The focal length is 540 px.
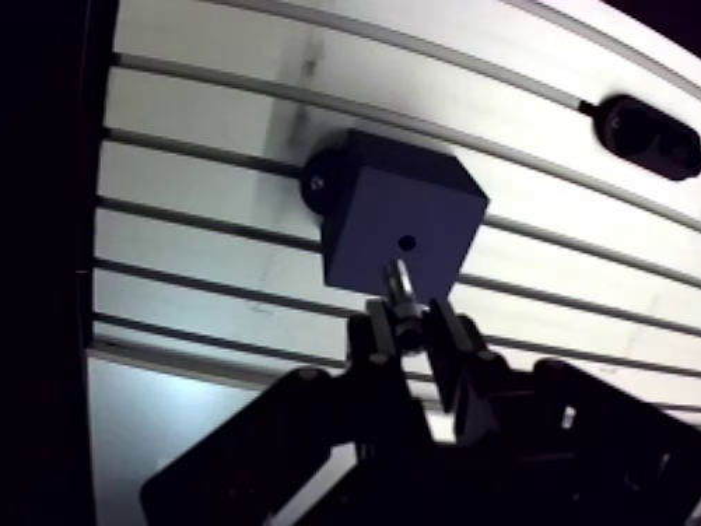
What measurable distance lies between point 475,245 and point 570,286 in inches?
3.84

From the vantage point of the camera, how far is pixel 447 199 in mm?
284

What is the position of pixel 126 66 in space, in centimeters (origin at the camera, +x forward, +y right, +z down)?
(29.9, -13.8, -12.4)

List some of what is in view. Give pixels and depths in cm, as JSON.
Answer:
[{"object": "black oval holder", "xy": [654, 137], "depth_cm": 30.9}, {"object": "slotted aluminium table", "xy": [214, 168], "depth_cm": 33.6}, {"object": "dark blue block", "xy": [384, 210], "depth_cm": 28.4}]

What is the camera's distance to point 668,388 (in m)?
0.495

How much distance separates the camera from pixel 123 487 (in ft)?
1.568

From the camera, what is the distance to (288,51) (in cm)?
30.2

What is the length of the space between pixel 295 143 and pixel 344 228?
79mm

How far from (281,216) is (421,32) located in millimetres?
151

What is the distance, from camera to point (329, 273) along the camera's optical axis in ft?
0.989

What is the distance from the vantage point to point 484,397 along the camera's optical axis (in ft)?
0.390

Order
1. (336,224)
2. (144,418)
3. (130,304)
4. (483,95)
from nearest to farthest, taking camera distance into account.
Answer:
(336,224) → (483,95) → (130,304) → (144,418)

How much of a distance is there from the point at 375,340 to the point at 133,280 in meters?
0.276

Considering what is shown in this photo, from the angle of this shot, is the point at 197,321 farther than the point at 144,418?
No

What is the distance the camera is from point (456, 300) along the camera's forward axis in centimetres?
40.7

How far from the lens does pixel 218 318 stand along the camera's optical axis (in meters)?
0.395

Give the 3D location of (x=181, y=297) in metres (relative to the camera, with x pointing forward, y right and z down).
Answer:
(0.382, -0.124, 0.025)

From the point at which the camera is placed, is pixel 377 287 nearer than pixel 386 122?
Yes
